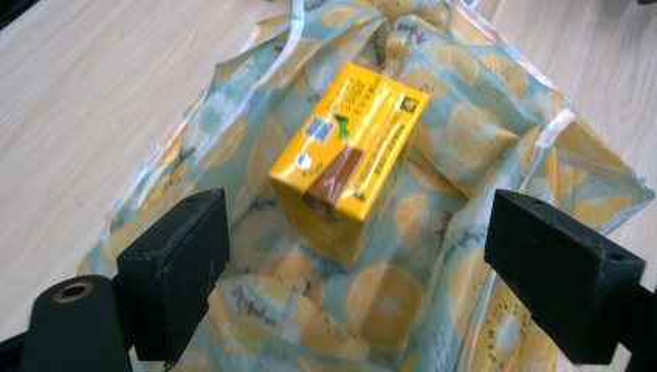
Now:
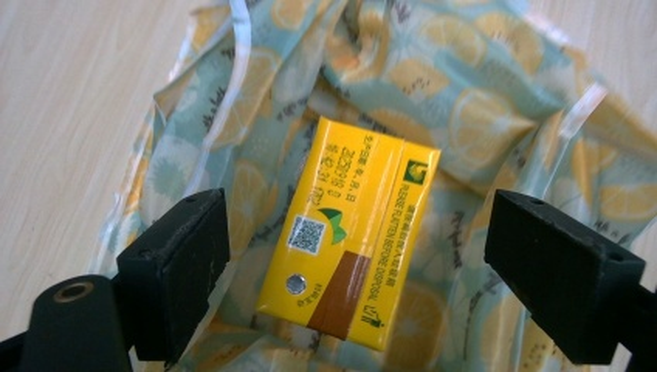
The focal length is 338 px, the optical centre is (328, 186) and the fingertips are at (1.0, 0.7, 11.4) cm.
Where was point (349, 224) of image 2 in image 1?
[353, 128]
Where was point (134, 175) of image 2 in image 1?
[176, 134]
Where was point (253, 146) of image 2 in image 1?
[284, 111]
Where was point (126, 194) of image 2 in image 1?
[165, 149]
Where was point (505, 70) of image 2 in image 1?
[496, 90]
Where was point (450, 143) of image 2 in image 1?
[445, 142]
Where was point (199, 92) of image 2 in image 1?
[251, 70]
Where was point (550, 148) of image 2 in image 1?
[528, 152]
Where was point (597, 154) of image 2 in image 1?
[571, 176]
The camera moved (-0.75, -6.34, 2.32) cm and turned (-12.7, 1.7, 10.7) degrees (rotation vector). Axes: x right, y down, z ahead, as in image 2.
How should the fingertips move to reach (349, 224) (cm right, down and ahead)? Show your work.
In image 1: (353, 128)
Lens distortion: small
With the camera's turn undone = (353, 128) rotated by (12.7, -1.7, -10.7) degrees = (325, 44)
Parallax in y = 44 - 224 = -180 px
Pixels from centre = 44 - 186 = -142 px
Depth = (focal length * move down - pixels from centre * move ahead) / parallax = (338 * (-6.34) - (-142) * 2.32) / (-180) = (-2142.92 - (-329.44)) / (-180) = -1813.48 / (-180) = 10.1 cm
Right of the camera = (x - centre x) * depth / focal length = (349 - 328) * 10.1 / 338 = 0.6 cm
Down from the camera = (y - centre y) * depth / focal length = (224 - 186) * 10.1 / 338 = 1.1 cm
From the fingertips = (right, down, depth) - fingertips = (0.6, 1.1, 10.1) - (1.0, 0.7, 11.4) = (-0.4, 0.4, -1.3) cm
Would closing now pinch that exact spot? yes
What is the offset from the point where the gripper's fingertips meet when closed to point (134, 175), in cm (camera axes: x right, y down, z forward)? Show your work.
In image 1: (176, 134)
Lens distortion: small
With the camera's turn undone = (176, 134) rotated by (12.7, -1.7, -10.7) degrees = (141, 85)
Parallax in y = 85 - 175 = -90 px
Pixels from centre = 85 - 186 = -101 px
Depth = (focal length * move down - pixels from centre * move ahead) / parallax = (338 * (-6.34) - (-101) * 2.32) / (-90) = (-2142.92 - (-234.32)) / (-90) = -1908.6 / (-90) = 21.2 cm
Right of the camera = (x - centre x) * depth / focal length = (134 - 328) * 21.2 / 338 = -12.2 cm
Down from the camera = (y - centre y) * depth / focal length = (175 - 186) * 21.2 / 338 = -0.7 cm
From the fingertips = (right, down, depth) - fingertips = (-12.2, -0.7, 21.2) - (1.0, 0.7, 11.4) = (-13.2, -1.4, 9.8) cm
Would closing now pinch that exact spot? no
